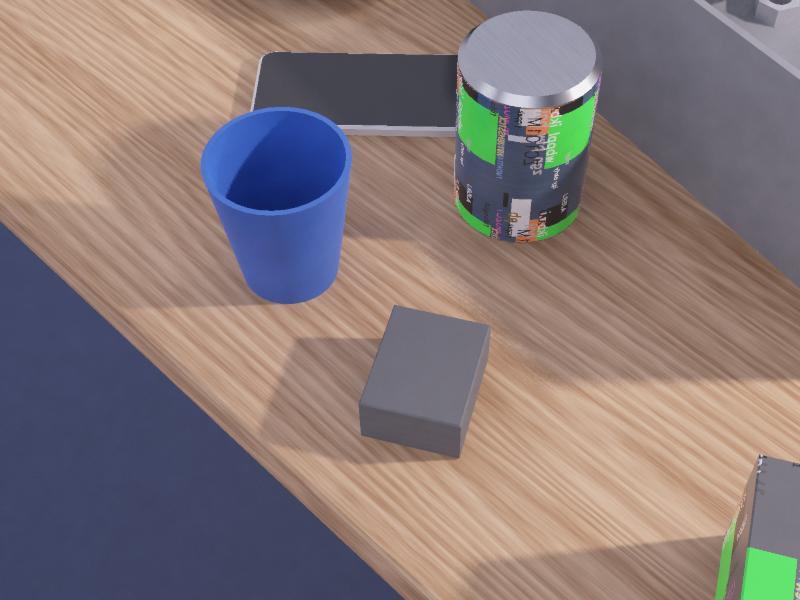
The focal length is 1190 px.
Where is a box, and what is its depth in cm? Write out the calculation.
Position in the image: (425, 381)
Opposite edges: (407, 445), (439, 315)
Size in pixels = sqrt((439 - 407)**2 + (445 - 315)**2) = 134 px
True size ~ 6.7 cm
Distance from the camera = focal length * true size / size in pixels = 1190 * 6.7 / 134 = 59.5 cm
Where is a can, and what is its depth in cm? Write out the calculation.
Position in the image: (524, 124)
Opposite edges: (524, 242), (531, 11)
Size in pixels = sqrt((531 - 524)**2 + (242 - 11)**2) = 231 px
True size ~ 12.6 cm
Distance from the camera = focal length * true size / size in pixels = 1190 * 12.6 / 231 = 64.9 cm
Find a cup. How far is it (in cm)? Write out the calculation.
Position in the image: (275, 179)
Opposite edges: (255, 111), (328, 286)
Size in pixels = sqrt((328 - 255)**2 + (286 - 111)**2) = 190 px
True size ~ 10.2 cm
Distance from the camera = focal length * true size / size in pixels = 1190 * 10.2 / 190 = 63.9 cm
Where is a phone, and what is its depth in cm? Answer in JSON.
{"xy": [364, 90], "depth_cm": 73.7}
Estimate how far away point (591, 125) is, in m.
0.62
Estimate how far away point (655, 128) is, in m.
0.69
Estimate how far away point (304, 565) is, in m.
1.39
